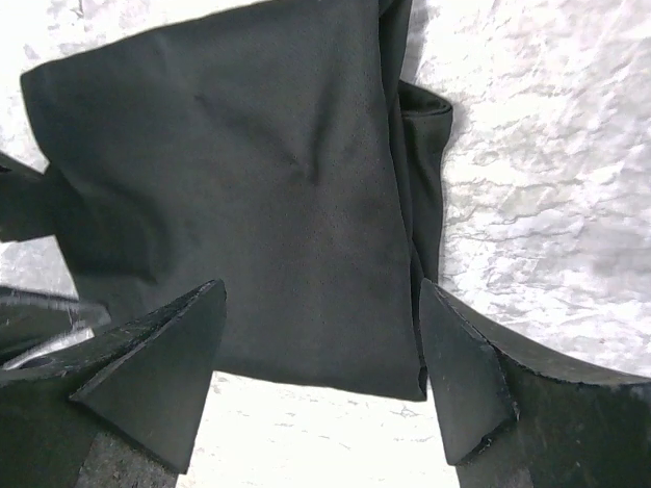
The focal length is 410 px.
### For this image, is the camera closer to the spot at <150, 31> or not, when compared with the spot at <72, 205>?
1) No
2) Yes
2

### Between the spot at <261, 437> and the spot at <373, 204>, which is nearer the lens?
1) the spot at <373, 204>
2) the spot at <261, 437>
1

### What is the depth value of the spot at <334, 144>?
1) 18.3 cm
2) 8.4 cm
1

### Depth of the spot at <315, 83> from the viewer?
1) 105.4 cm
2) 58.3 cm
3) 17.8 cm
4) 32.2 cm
3

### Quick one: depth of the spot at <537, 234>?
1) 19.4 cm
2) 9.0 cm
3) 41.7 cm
1

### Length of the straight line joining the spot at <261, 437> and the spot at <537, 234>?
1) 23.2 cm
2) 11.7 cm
1

